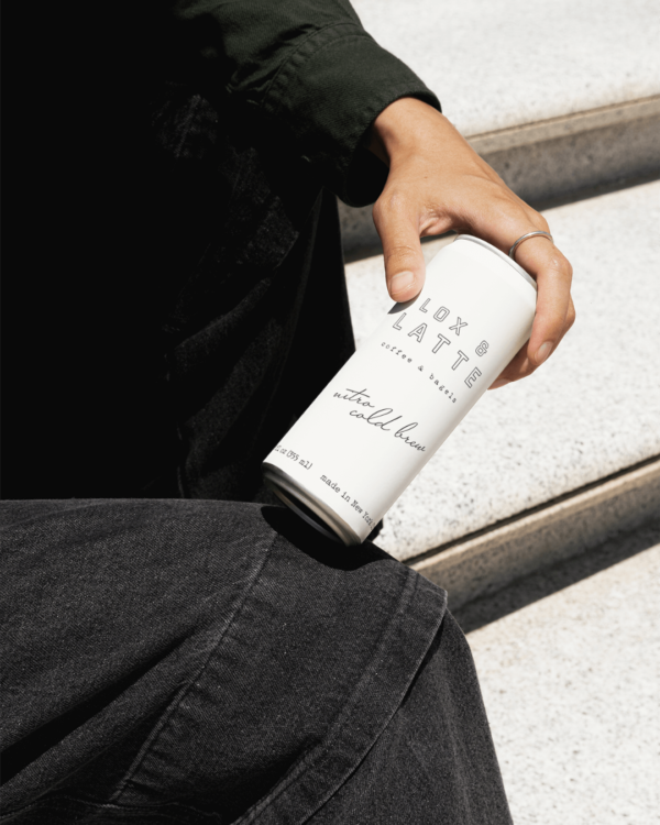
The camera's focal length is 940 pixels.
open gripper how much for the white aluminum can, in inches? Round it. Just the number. 2
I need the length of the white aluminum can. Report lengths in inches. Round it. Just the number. 6
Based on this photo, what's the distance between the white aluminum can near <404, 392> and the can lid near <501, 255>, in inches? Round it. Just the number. 3
